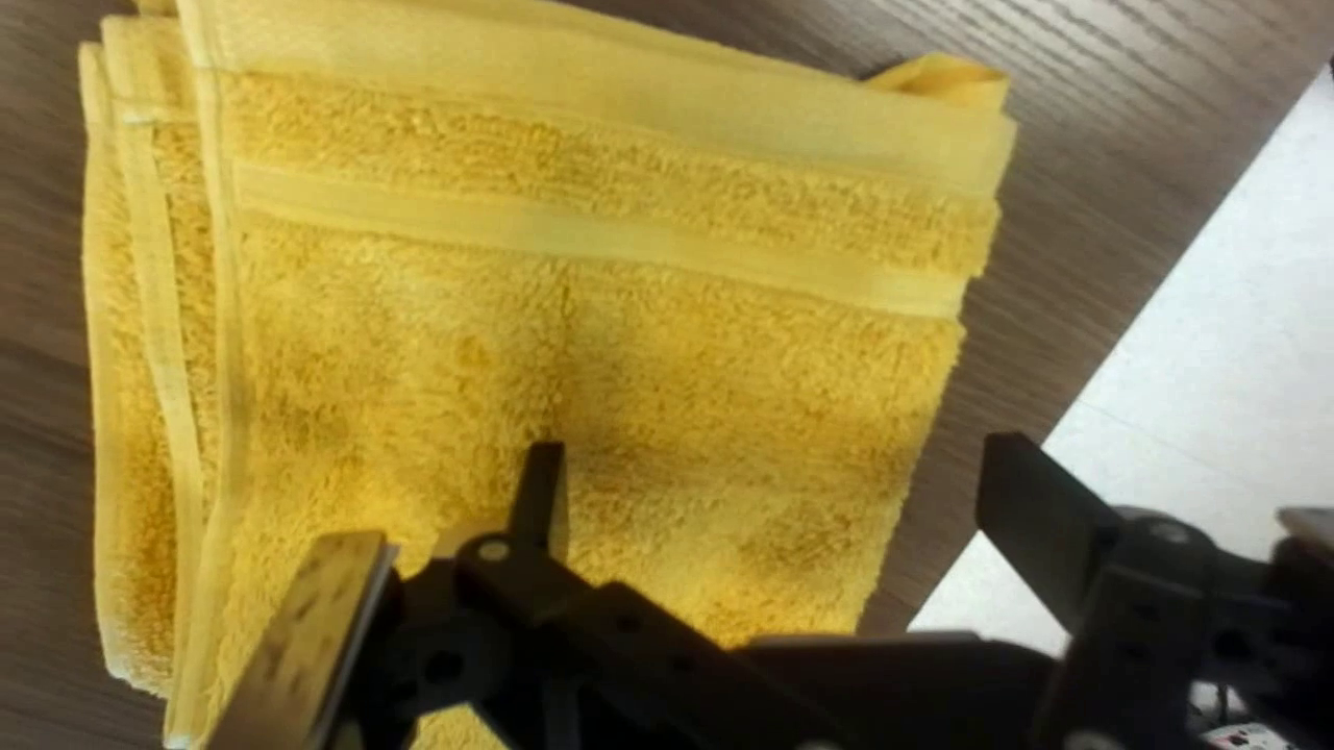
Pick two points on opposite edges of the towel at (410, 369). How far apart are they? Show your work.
True size: about 17.8 cm
Endpoints: (92, 376), (957, 357)
Apparent size = sqrt((957 - 92)^2 + (376 - 357)^2) = 865 px
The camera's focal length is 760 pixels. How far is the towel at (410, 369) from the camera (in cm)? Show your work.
Depth = focal length * true size / apparent size = 760 * 17.8 / 865 = 15.6 cm
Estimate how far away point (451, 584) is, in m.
0.113
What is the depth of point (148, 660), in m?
0.173
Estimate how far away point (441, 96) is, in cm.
14.1
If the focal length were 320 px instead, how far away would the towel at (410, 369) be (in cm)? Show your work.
Depth = focal length * true size / apparent size = 320 * 17.8 / 865 = 6.6 cm
